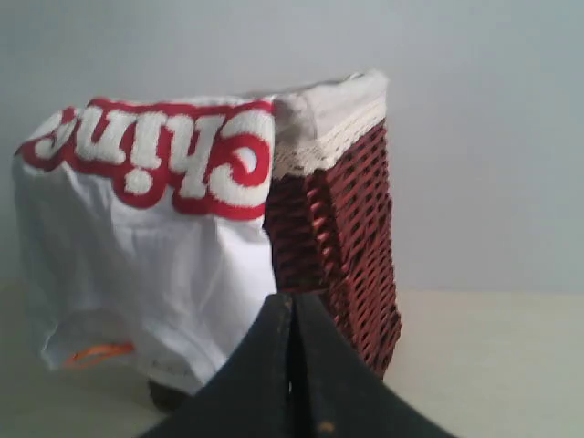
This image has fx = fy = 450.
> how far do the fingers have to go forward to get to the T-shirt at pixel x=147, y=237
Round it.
approx. 0.20 m
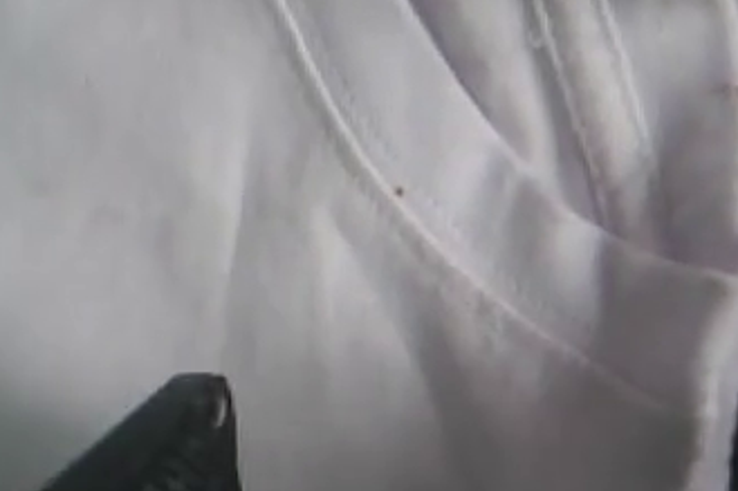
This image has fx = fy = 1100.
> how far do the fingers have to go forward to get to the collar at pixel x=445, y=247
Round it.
approx. 0.04 m
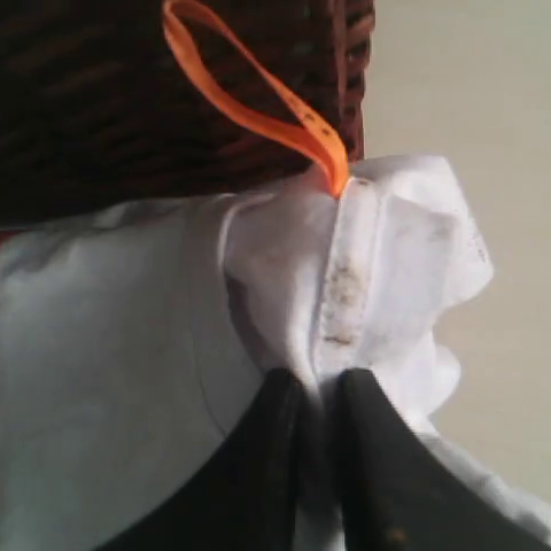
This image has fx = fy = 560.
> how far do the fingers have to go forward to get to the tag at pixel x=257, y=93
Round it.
approx. 0.08 m
